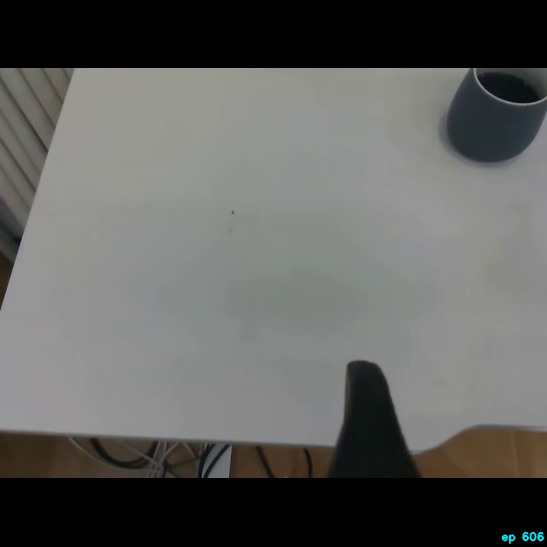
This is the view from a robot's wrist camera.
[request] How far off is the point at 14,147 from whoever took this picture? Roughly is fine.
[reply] 71 cm.
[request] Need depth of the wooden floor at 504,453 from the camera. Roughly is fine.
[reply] 149 cm.
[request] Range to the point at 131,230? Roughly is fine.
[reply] 56 cm.
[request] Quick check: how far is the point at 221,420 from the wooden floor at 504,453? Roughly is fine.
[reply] 128 cm.
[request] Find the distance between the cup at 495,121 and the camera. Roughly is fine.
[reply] 53 cm.
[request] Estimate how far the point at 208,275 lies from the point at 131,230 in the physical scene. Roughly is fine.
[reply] 10 cm.
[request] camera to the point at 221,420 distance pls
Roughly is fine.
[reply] 47 cm.
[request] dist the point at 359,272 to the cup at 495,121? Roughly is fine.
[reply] 20 cm.
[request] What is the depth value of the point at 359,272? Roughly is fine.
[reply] 53 cm.
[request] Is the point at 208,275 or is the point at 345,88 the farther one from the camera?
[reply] The point at 345,88.
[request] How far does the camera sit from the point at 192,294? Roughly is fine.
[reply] 53 cm.
